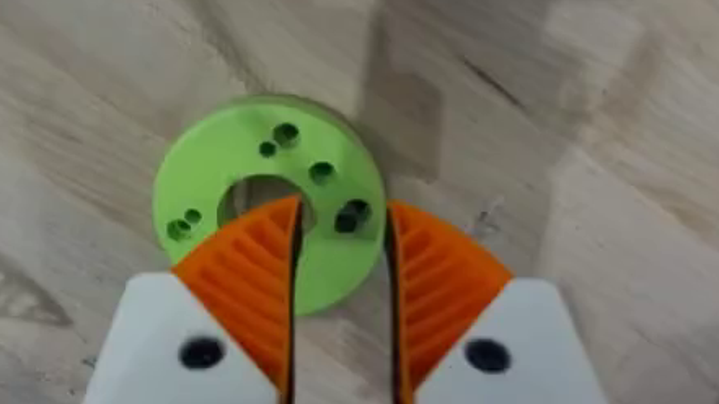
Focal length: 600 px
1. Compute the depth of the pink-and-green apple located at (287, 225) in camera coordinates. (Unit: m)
The camera can't see the pink-and-green apple from here.
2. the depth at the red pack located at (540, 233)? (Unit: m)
I can't tell, because I don't see any red pack.
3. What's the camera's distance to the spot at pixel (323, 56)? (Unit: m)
0.222m
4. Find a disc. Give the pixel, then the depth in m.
(207, 181), 0.223m
